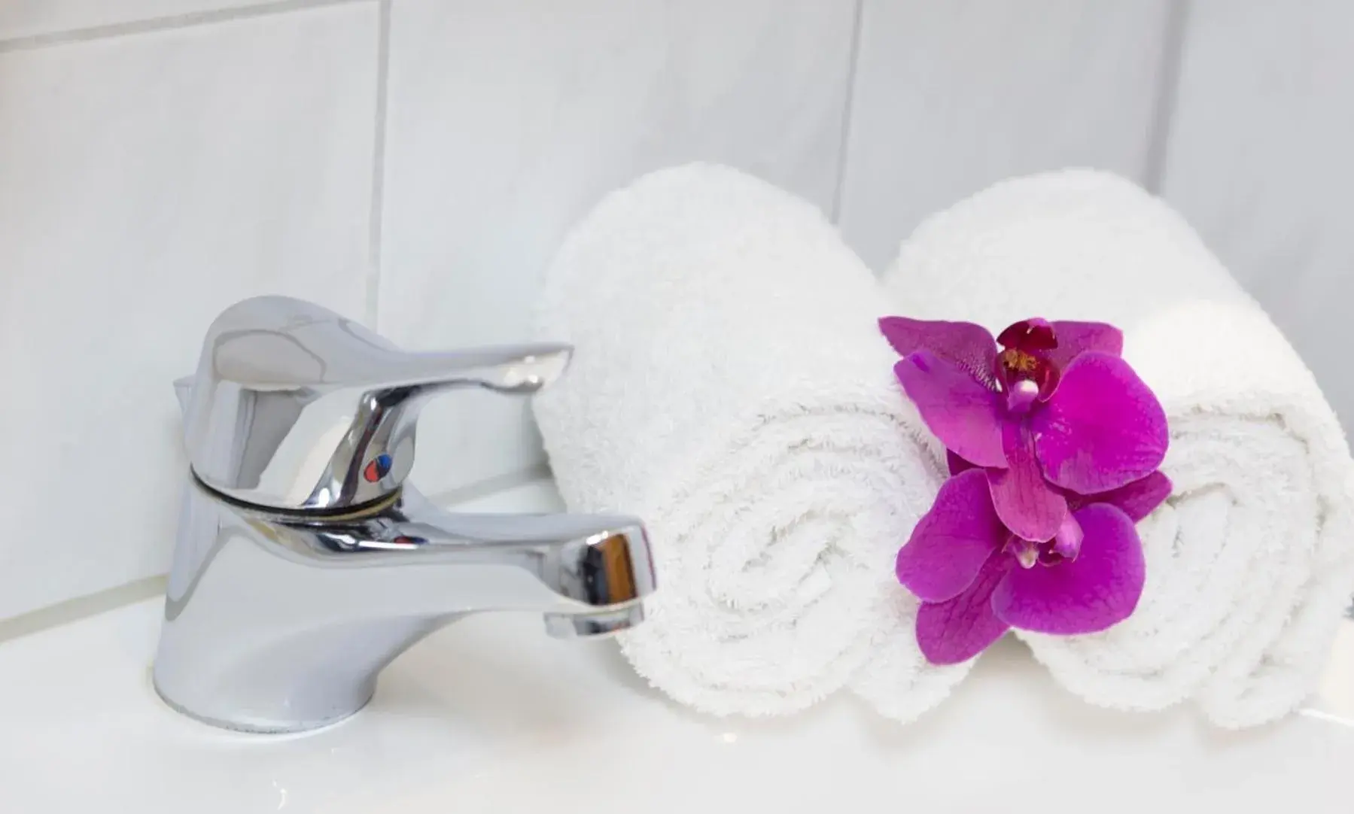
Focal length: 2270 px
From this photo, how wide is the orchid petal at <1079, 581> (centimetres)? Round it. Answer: 3
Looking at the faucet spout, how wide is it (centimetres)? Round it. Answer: 4
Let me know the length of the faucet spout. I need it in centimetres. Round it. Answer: 12
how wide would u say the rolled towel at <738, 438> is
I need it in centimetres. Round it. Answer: 9
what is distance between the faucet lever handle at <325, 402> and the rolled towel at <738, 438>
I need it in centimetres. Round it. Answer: 11
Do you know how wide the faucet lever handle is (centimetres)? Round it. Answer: 5
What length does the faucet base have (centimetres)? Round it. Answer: 5
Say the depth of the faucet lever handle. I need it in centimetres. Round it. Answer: 54
